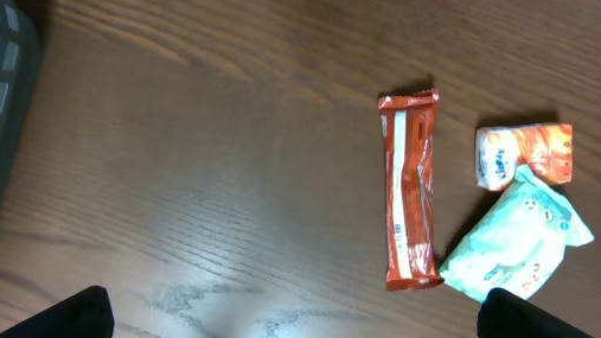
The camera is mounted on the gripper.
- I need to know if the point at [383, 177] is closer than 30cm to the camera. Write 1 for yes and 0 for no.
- 0
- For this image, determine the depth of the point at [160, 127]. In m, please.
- 0.347m
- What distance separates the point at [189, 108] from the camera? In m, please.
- 0.347m
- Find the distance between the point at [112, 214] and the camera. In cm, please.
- 35.1cm
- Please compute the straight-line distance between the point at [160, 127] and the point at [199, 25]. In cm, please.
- 9.8cm
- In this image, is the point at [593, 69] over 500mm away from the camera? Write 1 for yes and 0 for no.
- 0
